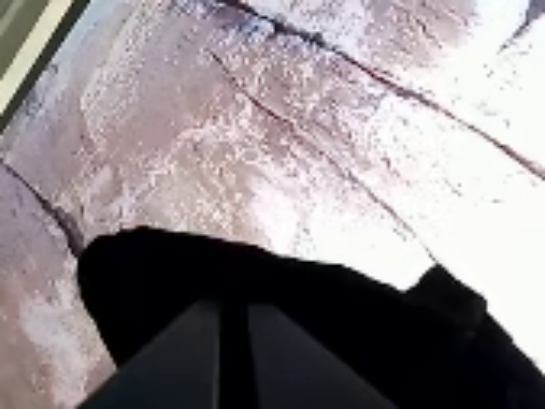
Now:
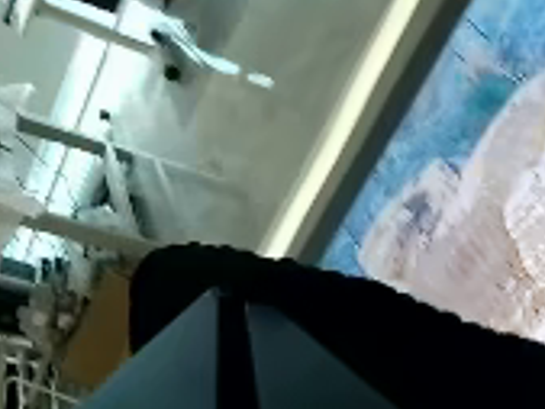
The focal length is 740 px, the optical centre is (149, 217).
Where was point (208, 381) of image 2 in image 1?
on the gripper
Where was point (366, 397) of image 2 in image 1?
on the gripper
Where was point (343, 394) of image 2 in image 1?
on the gripper
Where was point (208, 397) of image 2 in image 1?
on the gripper
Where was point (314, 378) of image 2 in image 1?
on the gripper
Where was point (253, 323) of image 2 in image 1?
on the gripper
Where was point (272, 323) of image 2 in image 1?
on the gripper
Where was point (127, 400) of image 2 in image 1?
on the gripper
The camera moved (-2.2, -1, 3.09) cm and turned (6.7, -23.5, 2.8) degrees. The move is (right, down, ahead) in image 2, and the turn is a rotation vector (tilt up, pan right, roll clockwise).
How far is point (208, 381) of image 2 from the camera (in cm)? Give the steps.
Match in image 1: it moves with the camera, so can't triangulate
Depth ≈ 12.1 cm
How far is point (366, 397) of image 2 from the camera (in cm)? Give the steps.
Match in image 1: it moves with the camera, so can't triangulate
Depth ≈ 11.4 cm
